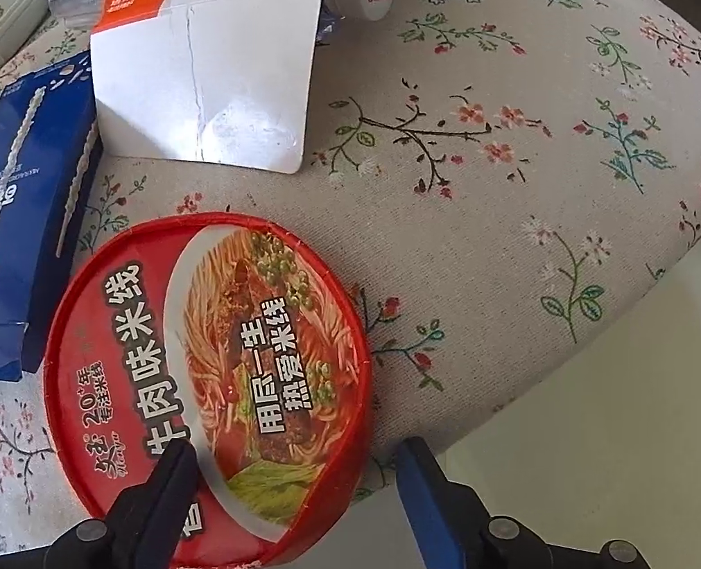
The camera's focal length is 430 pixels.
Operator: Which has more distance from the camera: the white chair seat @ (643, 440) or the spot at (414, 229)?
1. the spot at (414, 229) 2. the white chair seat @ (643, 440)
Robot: 2
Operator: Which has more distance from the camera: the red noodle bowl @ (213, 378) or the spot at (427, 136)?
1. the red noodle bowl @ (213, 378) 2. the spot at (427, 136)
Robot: 2
